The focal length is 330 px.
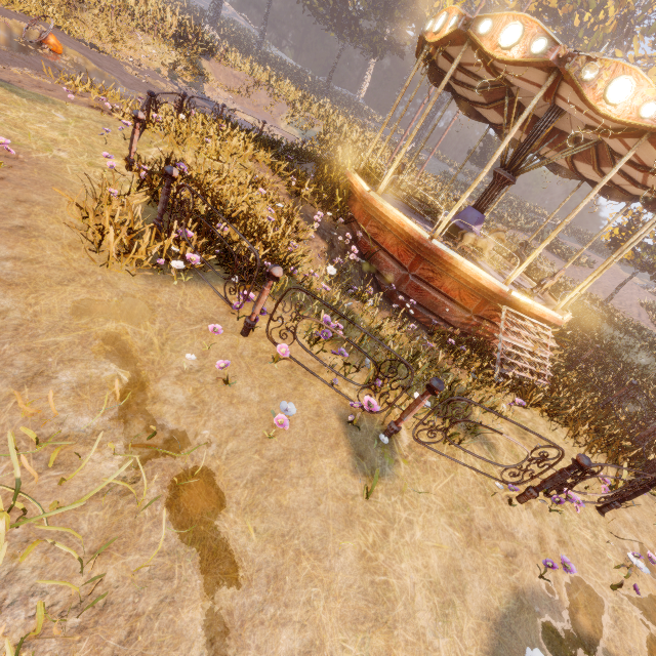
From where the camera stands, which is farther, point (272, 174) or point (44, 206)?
point (272, 174)

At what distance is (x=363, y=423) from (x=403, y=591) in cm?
153

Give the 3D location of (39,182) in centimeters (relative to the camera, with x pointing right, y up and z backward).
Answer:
(-356, 179, -405)

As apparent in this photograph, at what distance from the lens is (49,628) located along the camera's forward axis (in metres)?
1.57

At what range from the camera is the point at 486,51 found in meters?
6.09

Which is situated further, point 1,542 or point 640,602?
point 640,602

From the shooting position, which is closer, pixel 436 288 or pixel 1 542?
pixel 1 542

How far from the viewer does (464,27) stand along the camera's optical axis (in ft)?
20.9

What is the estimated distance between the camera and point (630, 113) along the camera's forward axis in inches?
212

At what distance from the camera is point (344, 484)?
9.98ft

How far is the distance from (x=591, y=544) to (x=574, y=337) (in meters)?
12.2

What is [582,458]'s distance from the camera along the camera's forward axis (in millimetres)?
3574

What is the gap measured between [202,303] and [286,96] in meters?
25.6

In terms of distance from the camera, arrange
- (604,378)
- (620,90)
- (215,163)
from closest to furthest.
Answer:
(620,90)
(215,163)
(604,378)

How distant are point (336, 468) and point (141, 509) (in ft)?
5.49

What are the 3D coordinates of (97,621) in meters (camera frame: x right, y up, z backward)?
(-1.16, -1.48, -1.66)

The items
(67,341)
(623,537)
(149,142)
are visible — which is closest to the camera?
(67,341)

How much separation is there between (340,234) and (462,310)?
11.7ft

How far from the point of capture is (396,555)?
9.08 feet

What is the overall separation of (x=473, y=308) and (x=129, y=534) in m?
7.64

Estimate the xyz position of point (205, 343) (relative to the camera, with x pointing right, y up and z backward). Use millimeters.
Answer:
(-1250, -162, -3348)

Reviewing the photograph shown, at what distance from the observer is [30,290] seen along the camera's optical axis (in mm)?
2881

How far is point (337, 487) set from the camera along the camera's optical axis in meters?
2.99
